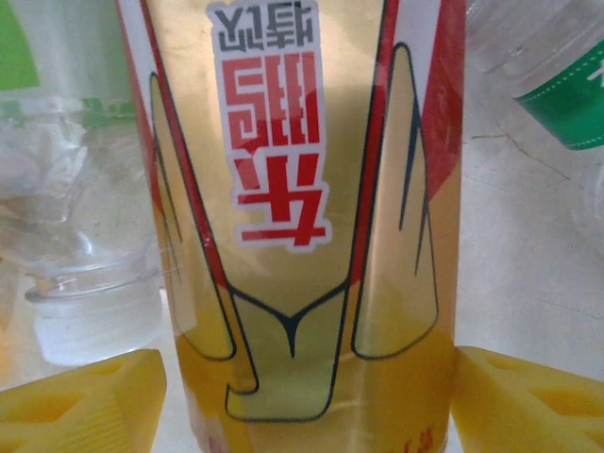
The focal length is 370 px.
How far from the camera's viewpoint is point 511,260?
0.119m

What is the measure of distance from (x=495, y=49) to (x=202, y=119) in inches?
3.81

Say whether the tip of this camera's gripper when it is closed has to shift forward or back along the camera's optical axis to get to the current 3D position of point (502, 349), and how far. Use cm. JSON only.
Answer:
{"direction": "forward", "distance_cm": 3.1}

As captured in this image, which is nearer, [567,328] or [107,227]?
[107,227]

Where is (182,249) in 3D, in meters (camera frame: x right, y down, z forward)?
(-0.020, 0.004, 0.065)

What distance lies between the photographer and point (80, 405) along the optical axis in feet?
0.211

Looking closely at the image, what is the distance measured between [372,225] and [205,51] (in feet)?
0.120

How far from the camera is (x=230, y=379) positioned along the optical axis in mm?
67

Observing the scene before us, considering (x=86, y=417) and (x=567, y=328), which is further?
(x=567, y=328)

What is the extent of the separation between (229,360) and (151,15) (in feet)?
0.189

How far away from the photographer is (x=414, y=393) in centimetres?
6.9

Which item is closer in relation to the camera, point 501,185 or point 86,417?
point 86,417

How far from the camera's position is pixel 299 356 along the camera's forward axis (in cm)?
6.3

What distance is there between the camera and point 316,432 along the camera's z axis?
2.62 inches

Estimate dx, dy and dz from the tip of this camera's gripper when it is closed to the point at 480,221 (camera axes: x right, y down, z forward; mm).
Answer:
(57, -37, 25)

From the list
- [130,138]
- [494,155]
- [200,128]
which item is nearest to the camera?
[200,128]

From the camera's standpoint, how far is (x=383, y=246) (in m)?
0.060

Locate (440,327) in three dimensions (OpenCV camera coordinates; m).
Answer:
(0.027, 0.019, 0.071)

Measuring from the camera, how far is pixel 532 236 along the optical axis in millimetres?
116

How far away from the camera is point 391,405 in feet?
0.220

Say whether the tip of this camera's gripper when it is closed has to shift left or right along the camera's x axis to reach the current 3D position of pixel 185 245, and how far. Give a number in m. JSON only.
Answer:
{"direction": "left", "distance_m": 0.021}

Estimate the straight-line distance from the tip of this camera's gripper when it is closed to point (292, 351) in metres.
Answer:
0.033

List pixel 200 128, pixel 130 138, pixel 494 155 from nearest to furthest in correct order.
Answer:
pixel 200 128
pixel 130 138
pixel 494 155

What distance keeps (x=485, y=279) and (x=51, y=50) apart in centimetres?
13.0

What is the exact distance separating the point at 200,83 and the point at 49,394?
6.4 centimetres

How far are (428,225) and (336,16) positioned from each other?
0.036 meters

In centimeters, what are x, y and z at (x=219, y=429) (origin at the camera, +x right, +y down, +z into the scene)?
(-1.5, 3.9, 7.1)
